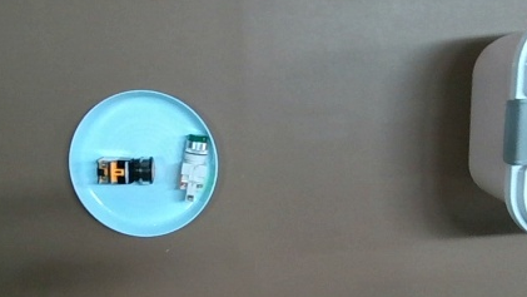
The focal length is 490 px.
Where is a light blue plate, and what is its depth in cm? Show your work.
Location: (140, 123)
Endpoints: (69, 163), (217, 163)
Apparent size = 217 − 69 = 148 px
Physical size ≈ 18.6 cm
Depth = focal length × physical size ÷ apparent size = 490 × 18.6 ÷ 148 = 61.6 cm
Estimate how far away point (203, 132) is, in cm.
60.8
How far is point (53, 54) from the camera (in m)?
0.59
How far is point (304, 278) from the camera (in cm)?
65.9
